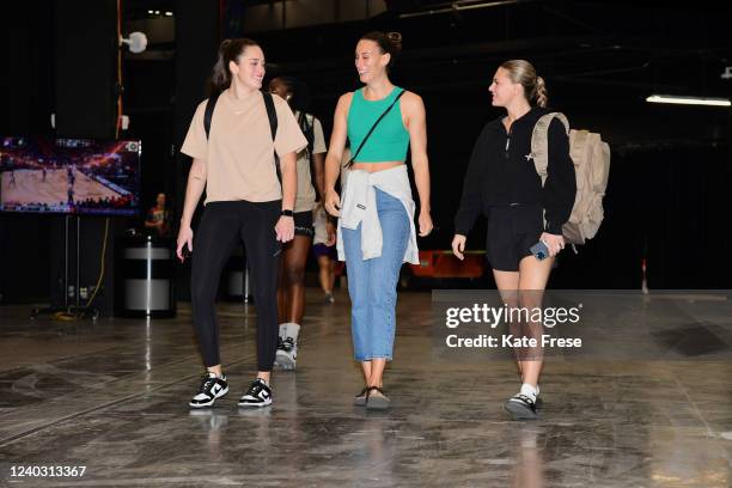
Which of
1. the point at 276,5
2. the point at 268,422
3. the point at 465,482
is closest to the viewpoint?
the point at 465,482

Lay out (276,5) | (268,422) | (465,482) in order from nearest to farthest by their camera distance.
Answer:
1. (465,482)
2. (268,422)
3. (276,5)

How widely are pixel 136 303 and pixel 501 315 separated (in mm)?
3669

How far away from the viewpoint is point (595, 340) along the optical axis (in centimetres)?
891

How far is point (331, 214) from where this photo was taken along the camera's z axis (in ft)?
17.9

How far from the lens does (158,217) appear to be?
1886 cm

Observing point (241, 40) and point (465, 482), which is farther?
point (241, 40)

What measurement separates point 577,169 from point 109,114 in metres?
7.32

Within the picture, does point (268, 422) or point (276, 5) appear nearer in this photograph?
point (268, 422)

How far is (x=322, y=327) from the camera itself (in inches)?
392

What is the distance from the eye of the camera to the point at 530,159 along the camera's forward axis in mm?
4945

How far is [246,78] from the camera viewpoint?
5098 millimetres

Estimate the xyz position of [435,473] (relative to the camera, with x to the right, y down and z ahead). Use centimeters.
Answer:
(23, 75, 369)

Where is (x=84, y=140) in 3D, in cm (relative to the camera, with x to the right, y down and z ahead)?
(-261, -96, 1047)

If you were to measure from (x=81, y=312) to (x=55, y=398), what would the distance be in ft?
18.0

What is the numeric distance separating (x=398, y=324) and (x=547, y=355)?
9.51 ft

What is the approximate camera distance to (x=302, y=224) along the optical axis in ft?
21.6

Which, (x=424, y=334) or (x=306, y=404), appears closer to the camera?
(x=306, y=404)

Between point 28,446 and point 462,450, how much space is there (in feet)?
5.18

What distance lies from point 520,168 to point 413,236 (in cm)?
66

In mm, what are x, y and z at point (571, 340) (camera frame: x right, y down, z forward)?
(1686, 791, 9273)

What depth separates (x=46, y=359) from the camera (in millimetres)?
7148

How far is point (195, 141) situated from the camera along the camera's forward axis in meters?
5.14
